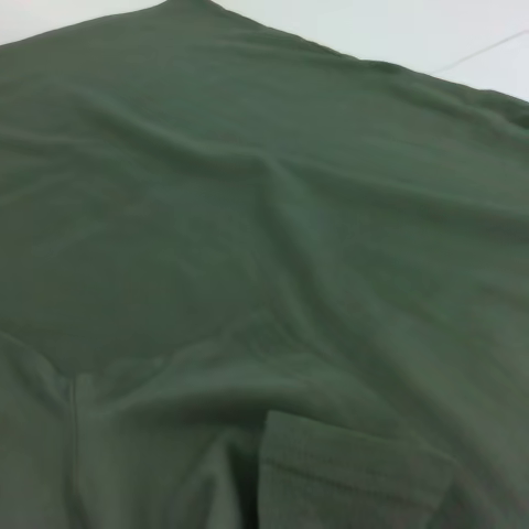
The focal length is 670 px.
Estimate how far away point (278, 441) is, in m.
0.264
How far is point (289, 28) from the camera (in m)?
0.654
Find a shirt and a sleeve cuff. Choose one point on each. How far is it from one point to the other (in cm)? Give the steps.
Shirt: pixel (155, 220), depth: about 39.5 cm
Sleeve cuff: pixel (342, 473), depth: about 25.0 cm
Offset across the image: about 12.6 cm
Depth offset = 39.5 - 25.0 = 14.5 cm
Total distance = sqrt(offset across the image^2 + depth offset^2) = sqrt(12.6^2 + 14.5^2) = 19.2 cm
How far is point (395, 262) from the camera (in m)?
0.350
